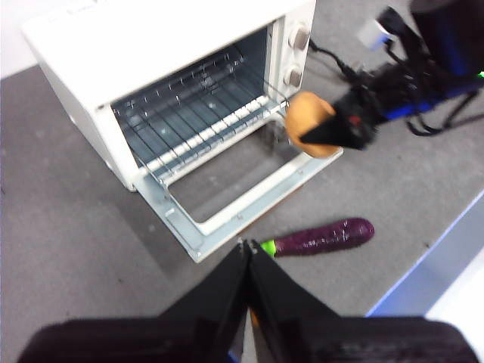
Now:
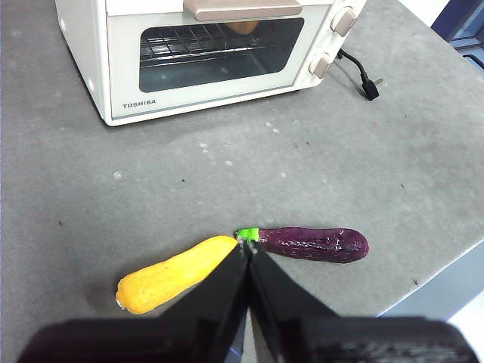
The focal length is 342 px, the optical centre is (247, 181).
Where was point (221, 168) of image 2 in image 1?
[231, 193]
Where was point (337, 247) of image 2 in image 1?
[345, 237]
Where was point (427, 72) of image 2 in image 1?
hidden
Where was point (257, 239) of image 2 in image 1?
[275, 249]
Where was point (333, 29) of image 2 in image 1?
[293, 46]
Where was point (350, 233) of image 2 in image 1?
[354, 221]
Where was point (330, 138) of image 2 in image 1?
hidden
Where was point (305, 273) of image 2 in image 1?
[324, 265]
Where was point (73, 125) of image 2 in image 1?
[106, 197]
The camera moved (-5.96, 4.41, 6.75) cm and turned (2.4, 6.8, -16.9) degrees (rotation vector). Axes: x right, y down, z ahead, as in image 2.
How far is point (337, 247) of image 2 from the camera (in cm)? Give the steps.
Match in image 1: (345, 237)
Lens distortion: small
Corrected for the turn = (345, 237) rotated by (-2.4, -6.8, 16.9) degrees = (282, 270)
Parallax in x = 282 - 337 = -55 px
Pixels from centre = 282 - 247 = 35 px
Depth = (focal length · move right - pixels from centre · move ahead) / parallax = (342 · (-5.96) - 35 · 6.75) / (-55) = (-2038.32 - 236.25) / (-55) = -2274.57 / (-55) = 41.4 cm
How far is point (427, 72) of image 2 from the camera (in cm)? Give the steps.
Match in image 1: hidden, so can't triangulate
Estimated depth ≈ 77.7 cm
